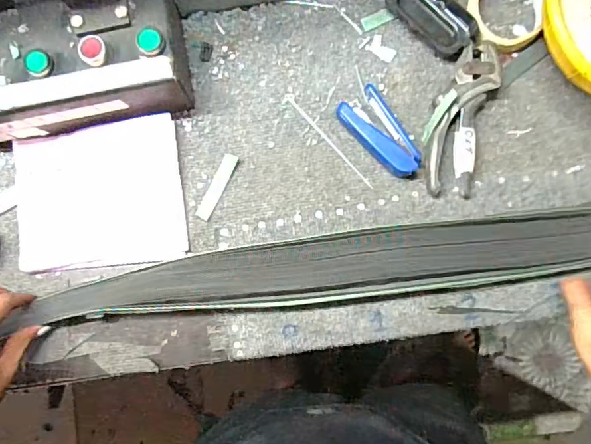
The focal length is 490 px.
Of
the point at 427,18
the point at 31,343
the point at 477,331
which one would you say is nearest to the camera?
the point at 31,343

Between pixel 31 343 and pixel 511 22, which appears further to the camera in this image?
pixel 511 22

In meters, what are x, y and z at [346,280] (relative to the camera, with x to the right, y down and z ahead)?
(0.057, 0.068, 0.561)

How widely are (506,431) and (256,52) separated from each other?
134.9 cm

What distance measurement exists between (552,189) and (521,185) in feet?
0.108

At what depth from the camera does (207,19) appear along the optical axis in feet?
1.977

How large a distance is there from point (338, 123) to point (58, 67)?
0.315 meters

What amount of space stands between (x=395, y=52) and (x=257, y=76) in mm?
165

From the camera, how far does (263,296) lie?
0.559 m

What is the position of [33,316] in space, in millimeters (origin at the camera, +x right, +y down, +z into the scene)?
(-293, 106, 522)

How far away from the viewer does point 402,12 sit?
59.7cm

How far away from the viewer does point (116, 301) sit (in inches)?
21.20

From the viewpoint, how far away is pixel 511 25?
0.596 m

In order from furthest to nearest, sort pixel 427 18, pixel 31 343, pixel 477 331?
pixel 477 331 → pixel 427 18 → pixel 31 343

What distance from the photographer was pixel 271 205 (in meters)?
0.574

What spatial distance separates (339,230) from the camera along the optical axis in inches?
22.35

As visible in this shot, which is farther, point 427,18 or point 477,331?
point 477,331

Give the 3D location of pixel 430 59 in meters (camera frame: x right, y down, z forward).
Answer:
(0.156, -0.189, 0.594)

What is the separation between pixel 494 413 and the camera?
146.2 centimetres

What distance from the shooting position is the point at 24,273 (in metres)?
0.561

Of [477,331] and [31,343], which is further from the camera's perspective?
[477,331]

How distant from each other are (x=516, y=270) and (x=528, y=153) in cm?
13.6

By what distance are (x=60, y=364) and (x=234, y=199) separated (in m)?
0.280
